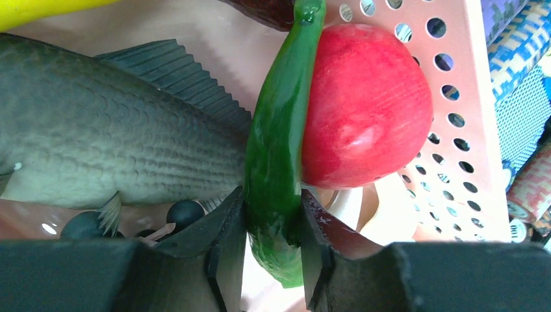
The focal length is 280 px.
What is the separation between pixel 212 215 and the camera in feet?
0.329

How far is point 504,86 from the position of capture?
0.174 meters

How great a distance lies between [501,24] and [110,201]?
220 mm

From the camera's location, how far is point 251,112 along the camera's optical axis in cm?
16.0

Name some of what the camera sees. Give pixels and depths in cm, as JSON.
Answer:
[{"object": "white mushroom", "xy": [395, 213], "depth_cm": 20.6}, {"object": "grey fish", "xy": [117, 130], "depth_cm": 10.5}, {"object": "pink basket", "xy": [468, 130], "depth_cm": 12.7}, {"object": "red fruit", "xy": [367, 107], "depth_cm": 10.3}, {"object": "green vegetable", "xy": [277, 150], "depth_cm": 10.4}]

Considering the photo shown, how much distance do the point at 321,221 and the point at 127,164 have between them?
77 mm

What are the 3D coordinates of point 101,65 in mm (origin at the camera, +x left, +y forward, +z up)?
(67, 105, 36)

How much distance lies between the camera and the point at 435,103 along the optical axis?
0.427ft

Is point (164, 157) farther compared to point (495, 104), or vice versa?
point (495, 104)

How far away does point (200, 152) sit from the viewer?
0.415ft

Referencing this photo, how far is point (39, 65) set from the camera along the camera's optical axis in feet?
0.303

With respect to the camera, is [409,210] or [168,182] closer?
[168,182]

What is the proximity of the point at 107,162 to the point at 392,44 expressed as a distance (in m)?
0.118

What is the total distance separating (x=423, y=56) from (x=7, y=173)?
0.526 ft

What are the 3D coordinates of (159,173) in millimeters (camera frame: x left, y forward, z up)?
(50, 118, -6)

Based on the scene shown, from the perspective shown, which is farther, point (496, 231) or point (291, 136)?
point (496, 231)

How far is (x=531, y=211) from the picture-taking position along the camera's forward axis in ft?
0.800

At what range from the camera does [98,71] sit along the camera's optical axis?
103 millimetres
